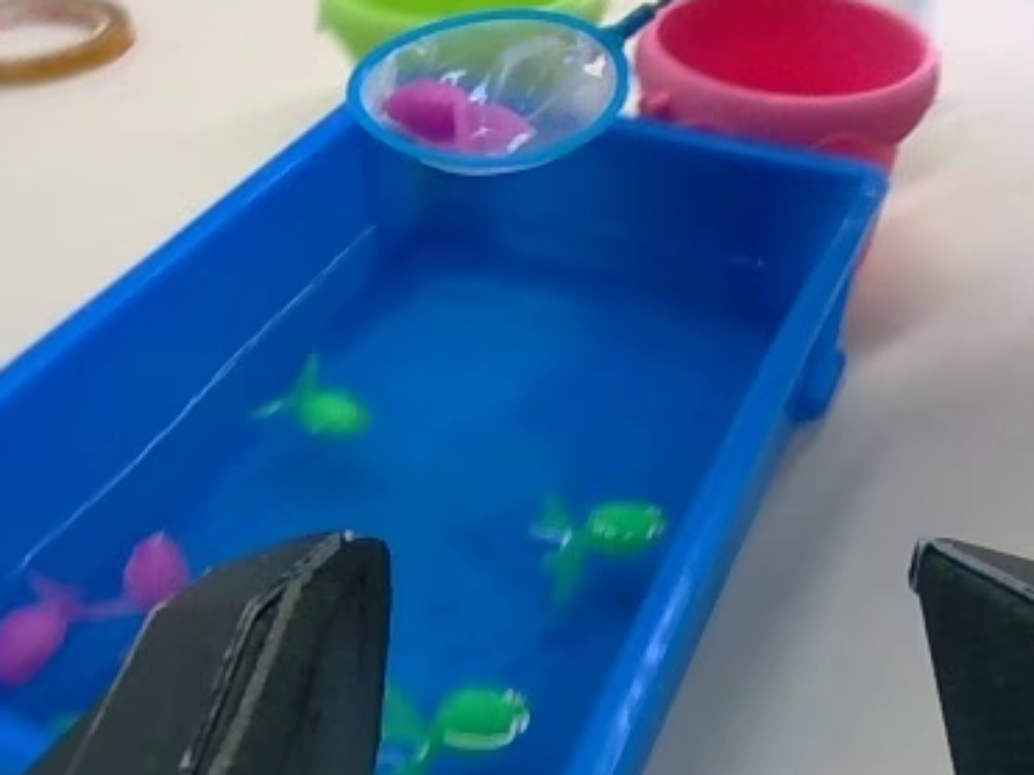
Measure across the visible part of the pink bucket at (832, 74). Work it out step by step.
Actual size ≈ 10.6 cm
Opposite edges: (645, 35), (934, 96)
Size in pixels = sqrt((934 - 645)^2 + (96 - 35)^2) = 295 px
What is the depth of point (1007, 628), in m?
0.08
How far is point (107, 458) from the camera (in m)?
0.30
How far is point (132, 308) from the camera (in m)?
0.30
